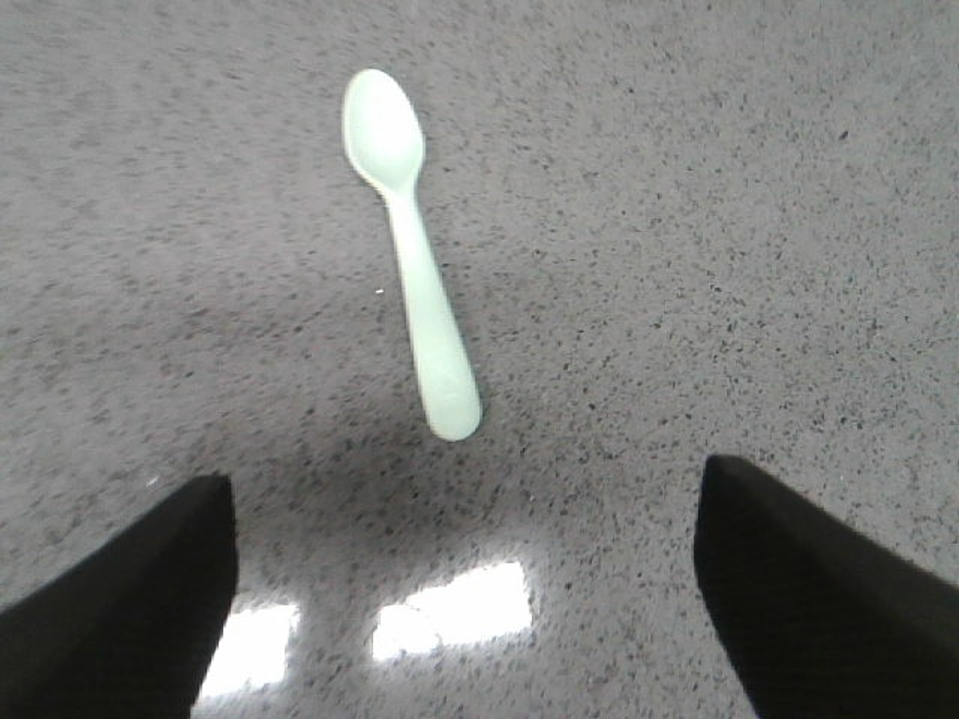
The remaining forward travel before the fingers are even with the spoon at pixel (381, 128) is 220 mm.
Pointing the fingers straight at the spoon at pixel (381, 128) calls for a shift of 31 mm left and 35 mm up.
